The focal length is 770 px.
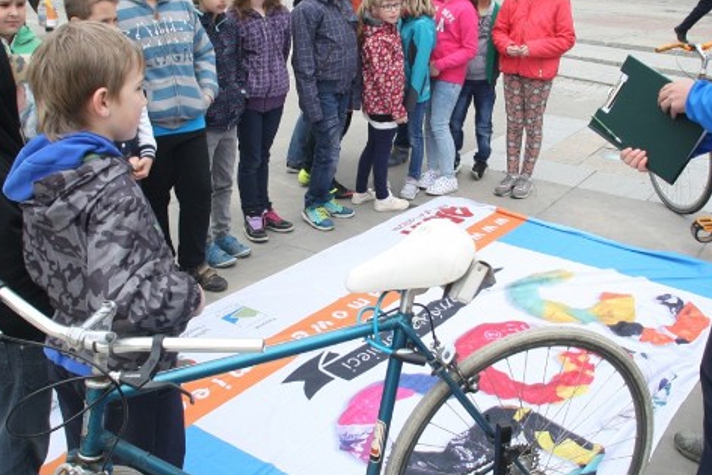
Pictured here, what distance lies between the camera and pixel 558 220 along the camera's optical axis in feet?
17.4

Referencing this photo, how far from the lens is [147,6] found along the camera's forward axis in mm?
3738

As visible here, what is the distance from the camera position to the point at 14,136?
87.5 inches

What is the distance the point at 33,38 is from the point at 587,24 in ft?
40.5

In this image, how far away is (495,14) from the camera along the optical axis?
18.4 feet

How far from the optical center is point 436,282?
6.03ft

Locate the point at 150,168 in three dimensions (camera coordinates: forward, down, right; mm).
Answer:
(3733, -335, -987)

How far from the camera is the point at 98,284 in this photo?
69.2 inches

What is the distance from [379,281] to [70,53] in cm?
89

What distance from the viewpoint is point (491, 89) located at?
581cm

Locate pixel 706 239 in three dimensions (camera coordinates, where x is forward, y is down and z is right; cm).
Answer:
(480, 1, 221)

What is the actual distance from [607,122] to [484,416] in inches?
44.8

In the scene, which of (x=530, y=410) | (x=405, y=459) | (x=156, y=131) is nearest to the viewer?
(x=405, y=459)

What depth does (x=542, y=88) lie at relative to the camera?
539cm

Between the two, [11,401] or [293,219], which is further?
[293,219]

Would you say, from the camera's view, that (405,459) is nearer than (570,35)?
Yes

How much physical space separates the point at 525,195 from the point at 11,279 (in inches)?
166

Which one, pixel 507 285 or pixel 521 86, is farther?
pixel 521 86

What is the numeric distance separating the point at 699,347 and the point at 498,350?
2155 mm

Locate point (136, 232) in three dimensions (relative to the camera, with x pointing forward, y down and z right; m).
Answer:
(1.76, -0.01, -0.49)

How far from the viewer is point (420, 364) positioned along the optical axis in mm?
1907

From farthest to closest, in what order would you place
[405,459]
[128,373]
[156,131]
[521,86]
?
1. [521,86]
2. [156,131]
3. [405,459]
4. [128,373]

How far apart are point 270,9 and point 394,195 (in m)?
1.73
